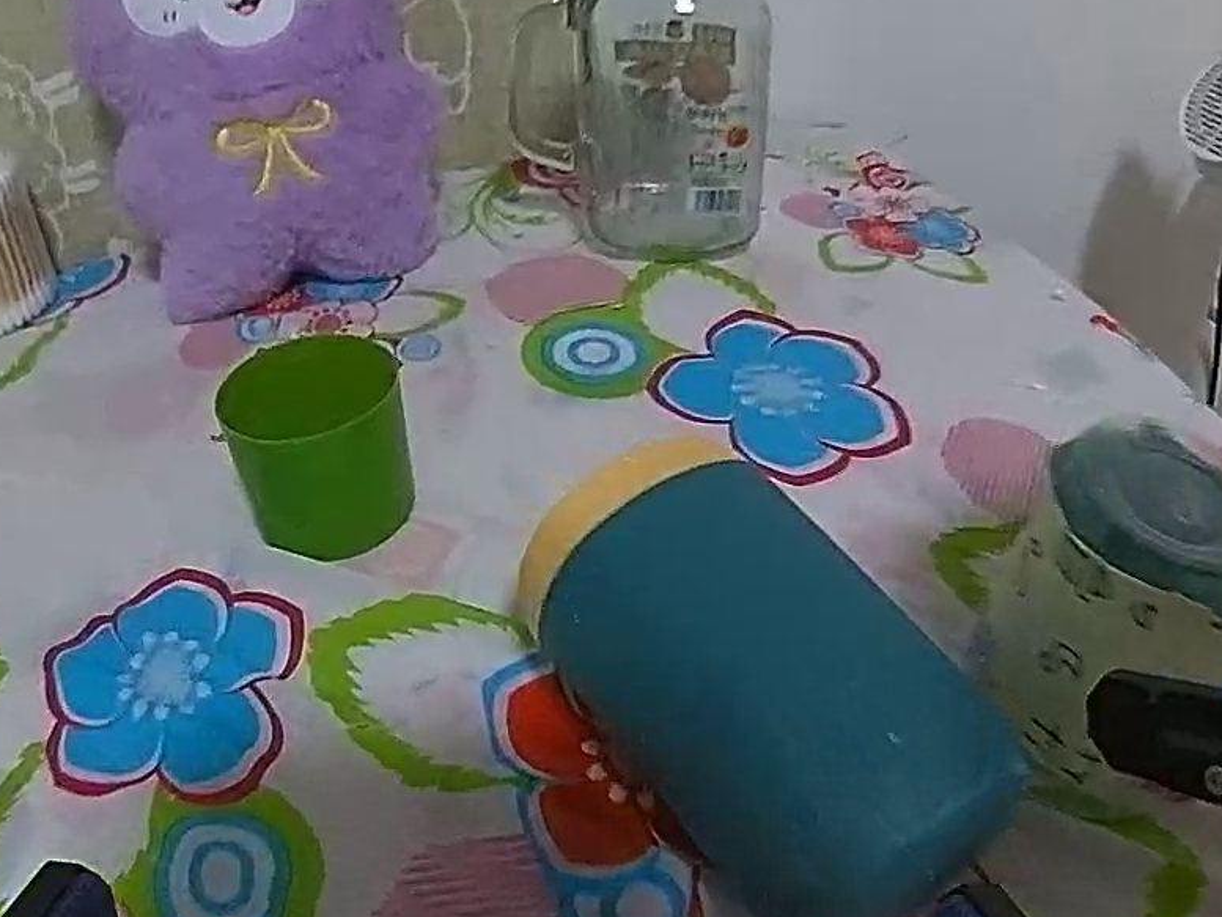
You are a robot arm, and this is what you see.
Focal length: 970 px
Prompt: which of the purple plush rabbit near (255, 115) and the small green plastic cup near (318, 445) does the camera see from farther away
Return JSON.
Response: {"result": "purple plush rabbit"}

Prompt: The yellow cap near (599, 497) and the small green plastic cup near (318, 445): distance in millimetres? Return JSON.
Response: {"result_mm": 81}

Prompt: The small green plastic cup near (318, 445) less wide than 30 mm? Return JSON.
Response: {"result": false}

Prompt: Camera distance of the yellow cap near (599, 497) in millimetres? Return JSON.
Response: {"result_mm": 208}

